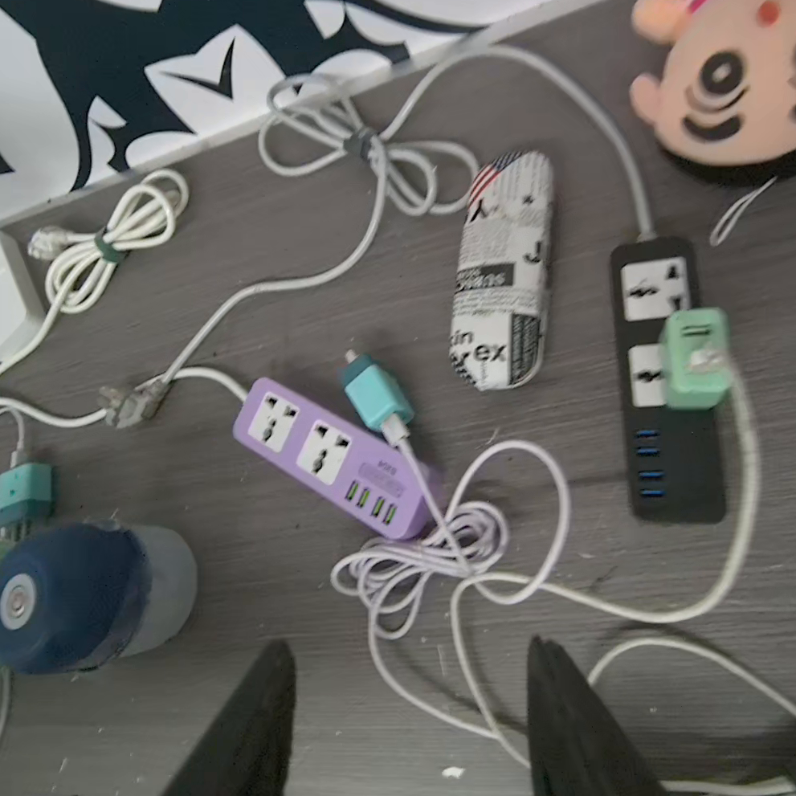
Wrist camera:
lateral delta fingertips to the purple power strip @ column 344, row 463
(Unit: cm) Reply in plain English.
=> Estimate: 5.4 centimeters to the left.
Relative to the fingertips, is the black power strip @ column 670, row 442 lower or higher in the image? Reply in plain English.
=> In the image, the black power strip @ column 670, row 442 appears higher than the fingertips.
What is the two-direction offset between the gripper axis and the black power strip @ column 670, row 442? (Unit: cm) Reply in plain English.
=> The gripper should go 13.8 centimeters to the right and 8.6 centimeters down.
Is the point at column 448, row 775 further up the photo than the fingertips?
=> No.
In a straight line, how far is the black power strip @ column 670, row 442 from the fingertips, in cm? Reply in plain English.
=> That's about 24.9 centimeters.
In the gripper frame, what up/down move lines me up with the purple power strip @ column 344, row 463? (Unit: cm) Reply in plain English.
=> It's 13.7 centimeters down in the gripper's frame.
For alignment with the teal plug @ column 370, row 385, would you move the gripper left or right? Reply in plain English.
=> Going by the photo, left.
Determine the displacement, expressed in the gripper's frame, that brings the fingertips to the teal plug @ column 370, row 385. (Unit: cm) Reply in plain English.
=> The TCP reaches the teal plug @ column 370, row 385 after a tool-frame translation of 3.6 centimeters to the left, 9.1 centimeters down and 25.7 centimeters forward.
